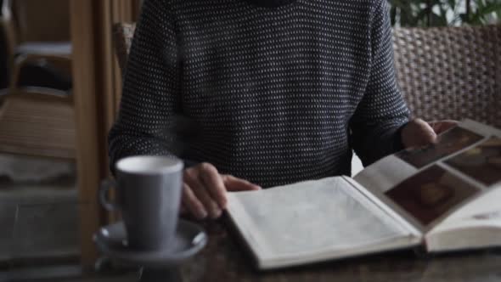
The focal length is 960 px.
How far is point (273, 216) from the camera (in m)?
1.457
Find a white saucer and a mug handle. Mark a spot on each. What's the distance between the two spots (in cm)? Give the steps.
White saucer: at (151, 258), depth ≈ 130.0 cm
Mug handle: at (104, 194), depth ≈ 137.0 cm
Offset across the image ≈ 11.0 cm
Depth offset = 137.0 − 130.0 = 7.0 cm
Straight-line distance = √(offset across the image² + depth offset²) = √(11.0² + 7.0²) = 13.0 cm
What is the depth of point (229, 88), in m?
1.842
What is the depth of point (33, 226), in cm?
163.8
